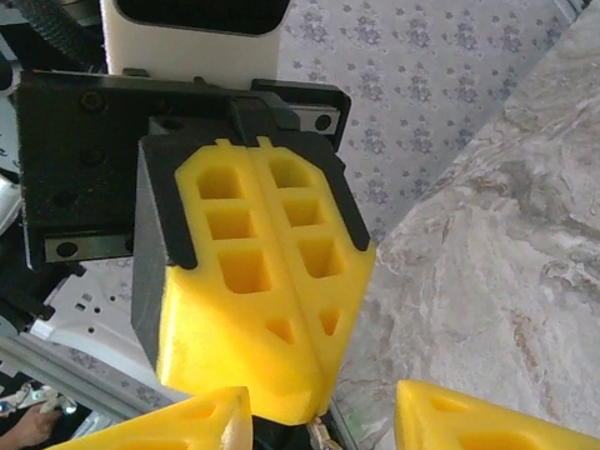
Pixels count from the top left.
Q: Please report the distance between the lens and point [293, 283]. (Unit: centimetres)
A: ~10.5 centimetres
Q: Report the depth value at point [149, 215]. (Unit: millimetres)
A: ~109 millimetres
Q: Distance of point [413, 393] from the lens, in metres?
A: ~0.083 metres
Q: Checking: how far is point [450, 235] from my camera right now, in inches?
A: ~25.4 inches
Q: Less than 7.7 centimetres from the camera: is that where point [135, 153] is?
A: no
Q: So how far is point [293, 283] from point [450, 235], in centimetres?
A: ~57.7 centimetres
